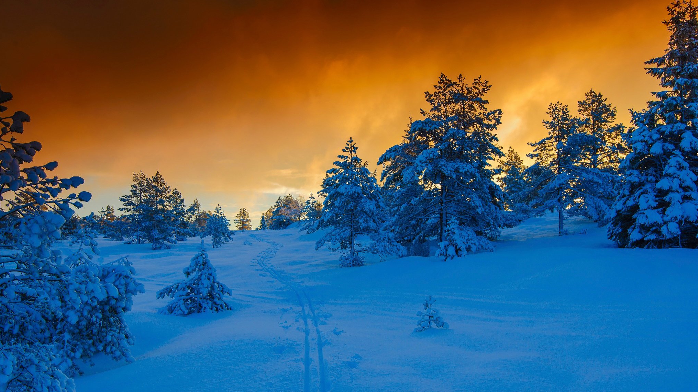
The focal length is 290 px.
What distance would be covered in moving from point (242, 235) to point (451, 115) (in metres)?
39.7

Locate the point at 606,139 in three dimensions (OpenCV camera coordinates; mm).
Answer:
(20831, -4569, 23439)

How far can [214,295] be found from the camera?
28.9ft

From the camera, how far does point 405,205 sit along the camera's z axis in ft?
56.3

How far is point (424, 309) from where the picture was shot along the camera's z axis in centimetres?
651

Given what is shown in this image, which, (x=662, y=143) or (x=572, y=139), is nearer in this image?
(x=662, y=143)

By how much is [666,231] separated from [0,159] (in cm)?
1604

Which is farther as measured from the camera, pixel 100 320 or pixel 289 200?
pixel 289 200

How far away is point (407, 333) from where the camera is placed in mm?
6264

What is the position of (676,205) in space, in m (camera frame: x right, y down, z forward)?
(11.33, 0.33, 10.03)

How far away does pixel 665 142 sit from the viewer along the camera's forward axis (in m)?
11.1

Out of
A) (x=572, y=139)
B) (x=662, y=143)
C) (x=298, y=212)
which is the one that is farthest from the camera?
(x=298, y=212)

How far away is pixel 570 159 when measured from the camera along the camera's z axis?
20.4m

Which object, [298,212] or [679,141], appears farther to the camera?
[298,212]

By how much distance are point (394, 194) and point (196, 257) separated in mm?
11861

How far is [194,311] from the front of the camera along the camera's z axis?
27.9ft

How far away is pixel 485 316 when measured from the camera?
737 centimetres

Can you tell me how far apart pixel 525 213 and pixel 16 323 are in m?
27.1

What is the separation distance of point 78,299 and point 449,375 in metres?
4.70

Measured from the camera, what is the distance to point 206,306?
337 inches

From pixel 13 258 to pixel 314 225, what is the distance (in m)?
14.2

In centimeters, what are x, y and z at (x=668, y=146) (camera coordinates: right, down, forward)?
(1211, -188, 1100)

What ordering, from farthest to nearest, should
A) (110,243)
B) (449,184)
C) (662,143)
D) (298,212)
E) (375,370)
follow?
(298,212), (110,243), (449,184), (662,143), (375,370)
